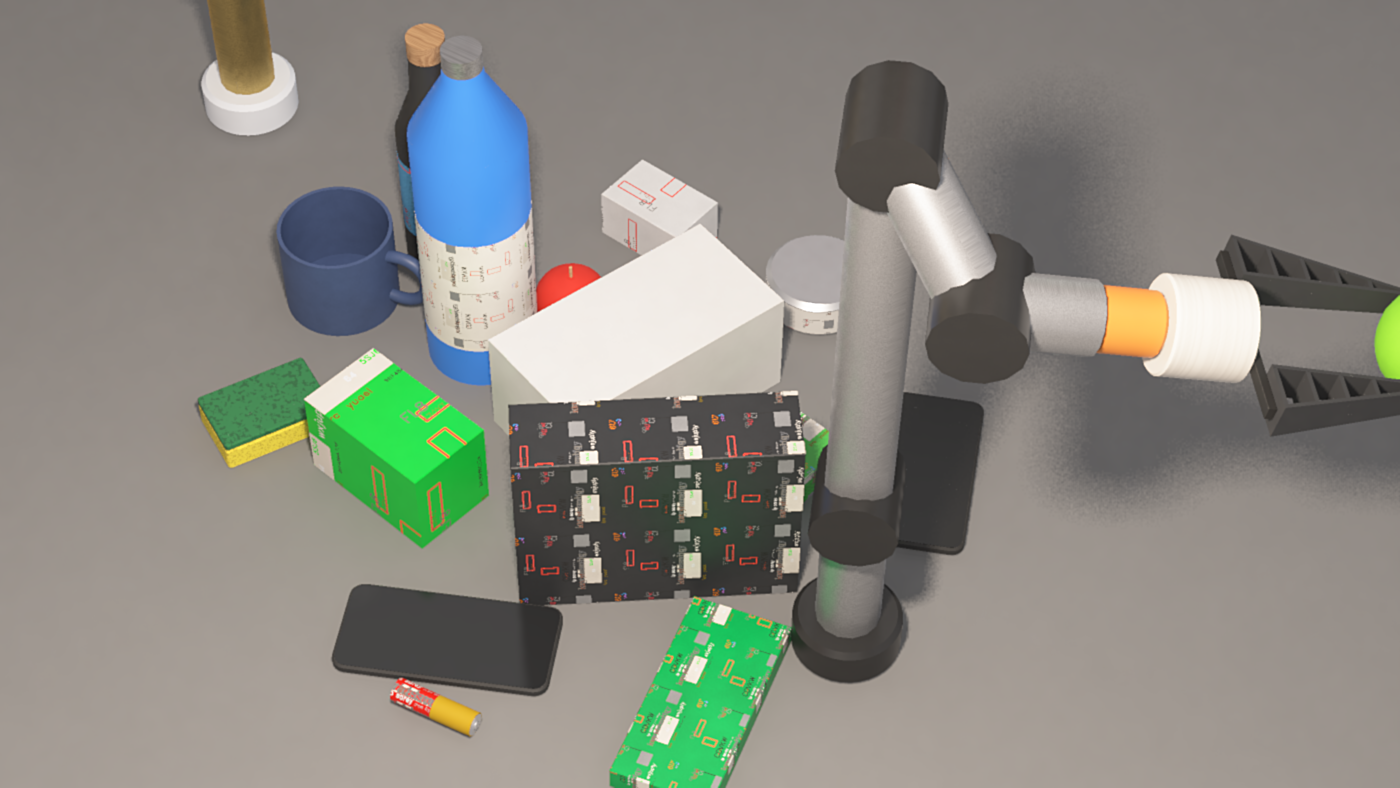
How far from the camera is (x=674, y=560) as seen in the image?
1.93 meters

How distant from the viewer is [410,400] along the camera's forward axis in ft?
6.51

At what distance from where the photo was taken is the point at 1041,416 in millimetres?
2083

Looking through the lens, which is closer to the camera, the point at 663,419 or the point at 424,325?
the point at 663,419

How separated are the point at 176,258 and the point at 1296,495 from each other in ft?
3.01

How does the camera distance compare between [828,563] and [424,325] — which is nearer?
[828,563]

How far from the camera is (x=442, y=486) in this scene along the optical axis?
1.96 meters

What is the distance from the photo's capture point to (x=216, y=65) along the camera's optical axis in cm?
229.0

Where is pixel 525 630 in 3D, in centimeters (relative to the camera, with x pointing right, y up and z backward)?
(-12.6, -17.1, -193.3)

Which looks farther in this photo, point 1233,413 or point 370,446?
point 1233,413

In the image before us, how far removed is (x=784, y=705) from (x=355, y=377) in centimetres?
40.7

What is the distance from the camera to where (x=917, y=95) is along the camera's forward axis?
154.5 cm

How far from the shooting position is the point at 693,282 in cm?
204.3

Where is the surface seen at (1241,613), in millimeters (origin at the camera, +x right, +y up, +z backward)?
(398, -161, -1959)

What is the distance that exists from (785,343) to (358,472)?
36.6 centimetres

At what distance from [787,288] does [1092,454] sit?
0.28 metres

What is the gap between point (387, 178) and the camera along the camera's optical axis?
2.25 meters
